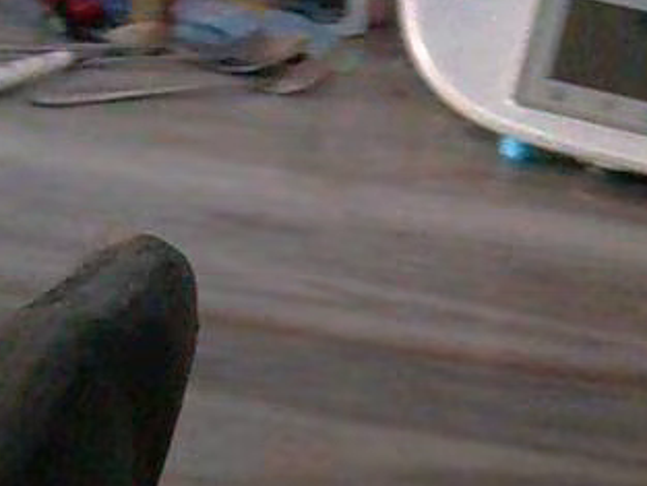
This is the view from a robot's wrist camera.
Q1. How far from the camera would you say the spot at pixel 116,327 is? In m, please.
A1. About 0.079 m from the camera.

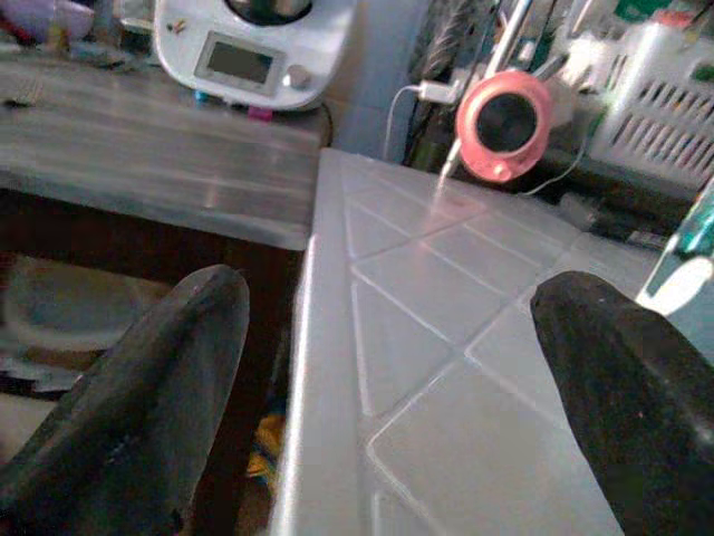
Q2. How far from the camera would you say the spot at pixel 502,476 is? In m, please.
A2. About 0.184 m from the camera.

